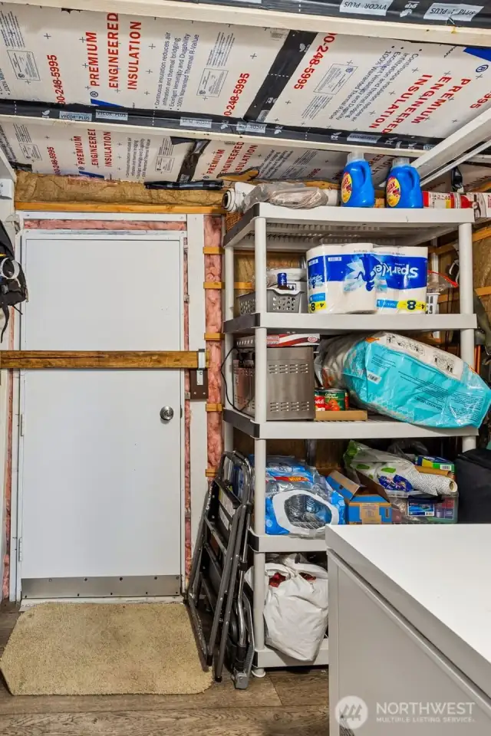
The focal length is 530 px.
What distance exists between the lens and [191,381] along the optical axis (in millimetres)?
2986

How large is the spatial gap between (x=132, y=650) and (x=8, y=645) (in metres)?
0.57

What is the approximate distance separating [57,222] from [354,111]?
5.59 ft

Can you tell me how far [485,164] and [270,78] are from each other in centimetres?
130

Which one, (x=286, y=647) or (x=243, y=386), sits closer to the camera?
(x=286, y=647)

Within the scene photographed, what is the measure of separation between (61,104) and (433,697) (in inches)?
87.6

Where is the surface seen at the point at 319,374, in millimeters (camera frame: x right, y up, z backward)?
(375, -33, -2693)

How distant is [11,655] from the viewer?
2.32 m

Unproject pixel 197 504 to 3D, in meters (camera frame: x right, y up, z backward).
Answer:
(-0.27, -0.77, -2.97)

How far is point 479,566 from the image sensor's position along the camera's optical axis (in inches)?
34.1

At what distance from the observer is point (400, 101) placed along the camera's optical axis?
2012 millimetres

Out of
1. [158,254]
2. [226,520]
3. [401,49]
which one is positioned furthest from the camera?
[158,254]

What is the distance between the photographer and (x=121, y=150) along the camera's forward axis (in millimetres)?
2514

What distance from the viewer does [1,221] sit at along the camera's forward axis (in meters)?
2.74

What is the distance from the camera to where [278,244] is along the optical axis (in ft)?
9.30

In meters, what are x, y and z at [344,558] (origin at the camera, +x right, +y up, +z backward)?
(0.19, -0.36, -1.01)

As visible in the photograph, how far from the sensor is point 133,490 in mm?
2912

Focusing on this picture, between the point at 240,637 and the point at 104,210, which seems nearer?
the point at 240,637

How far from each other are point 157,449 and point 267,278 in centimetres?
115

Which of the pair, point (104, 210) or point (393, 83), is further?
point (104, 210)

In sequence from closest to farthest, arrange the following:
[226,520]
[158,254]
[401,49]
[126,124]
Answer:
[401,49], [126,124], [226,520], [158,254]

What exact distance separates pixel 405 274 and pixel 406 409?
594 millimetres

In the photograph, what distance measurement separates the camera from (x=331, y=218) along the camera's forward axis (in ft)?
7.47
